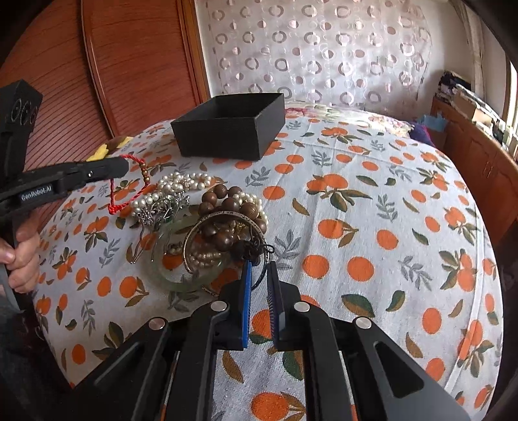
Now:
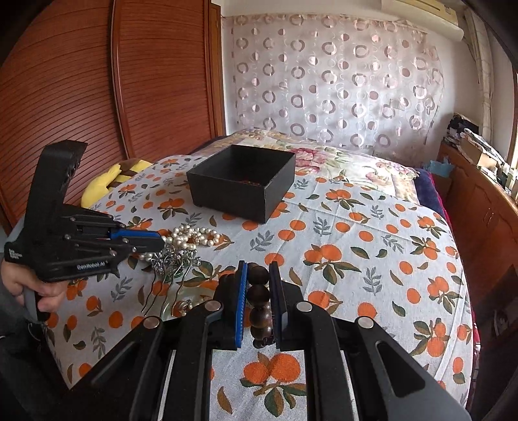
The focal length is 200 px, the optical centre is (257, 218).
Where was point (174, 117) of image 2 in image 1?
[156, 93]
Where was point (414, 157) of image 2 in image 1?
[406, 113]
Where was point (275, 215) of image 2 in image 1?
[269, 152]
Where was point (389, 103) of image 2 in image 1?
[376, 60]
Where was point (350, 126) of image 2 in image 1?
[338, 85]
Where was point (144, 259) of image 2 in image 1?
[130, 215]
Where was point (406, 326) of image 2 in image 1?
[431, 255]
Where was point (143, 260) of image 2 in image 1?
[130, 217]
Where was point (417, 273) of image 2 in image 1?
[431, 202]
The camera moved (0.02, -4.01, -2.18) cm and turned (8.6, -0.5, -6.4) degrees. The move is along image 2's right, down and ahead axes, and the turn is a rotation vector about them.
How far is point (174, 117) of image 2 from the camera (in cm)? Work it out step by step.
Same point in image 1: (156, 93)
Lens distortion: too large to triangulate
Depth ≈ 100.3 cm
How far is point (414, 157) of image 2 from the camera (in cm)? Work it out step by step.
Same point in image 1: (406, 113)
Lens distortion: too large to triangulate
Depth ≈ 152.5 cm
